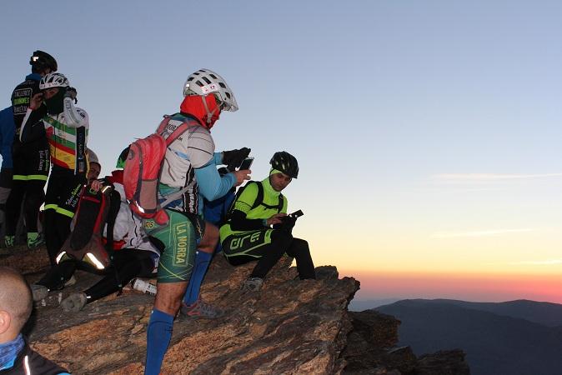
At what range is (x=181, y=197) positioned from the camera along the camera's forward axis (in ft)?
22.4

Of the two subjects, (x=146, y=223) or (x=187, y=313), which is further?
(x=187, y=313)

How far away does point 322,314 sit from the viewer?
8297mm

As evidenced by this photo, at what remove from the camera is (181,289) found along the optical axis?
21.8ft

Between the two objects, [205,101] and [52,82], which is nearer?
[205,101]

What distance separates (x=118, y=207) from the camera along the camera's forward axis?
29.2ft

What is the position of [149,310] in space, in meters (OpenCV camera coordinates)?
(-2.14, 2.01, 8.48)

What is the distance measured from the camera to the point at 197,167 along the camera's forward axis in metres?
6.46

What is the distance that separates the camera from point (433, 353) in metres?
22.1

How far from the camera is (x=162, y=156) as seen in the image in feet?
21.0

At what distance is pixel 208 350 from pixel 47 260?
5428 mm

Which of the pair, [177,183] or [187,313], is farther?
[187,313]

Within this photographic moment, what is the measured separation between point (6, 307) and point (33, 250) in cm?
881

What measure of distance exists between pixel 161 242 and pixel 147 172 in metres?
0.95

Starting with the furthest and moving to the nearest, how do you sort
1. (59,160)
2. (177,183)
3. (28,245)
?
1. (28,245)
2. (59,160)
3. (177,183)

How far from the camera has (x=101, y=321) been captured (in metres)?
8.03

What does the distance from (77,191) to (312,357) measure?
17.3 feet

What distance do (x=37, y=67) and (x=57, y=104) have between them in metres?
1.78

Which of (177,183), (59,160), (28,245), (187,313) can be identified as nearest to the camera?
(177,183)

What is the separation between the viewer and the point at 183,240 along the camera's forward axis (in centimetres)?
664

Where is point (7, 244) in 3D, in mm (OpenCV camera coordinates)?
(-6064, 1268, 11539)

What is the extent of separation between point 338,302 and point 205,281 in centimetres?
263

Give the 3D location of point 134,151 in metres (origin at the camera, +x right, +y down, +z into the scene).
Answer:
(-1.80, -0.45, 6.38)
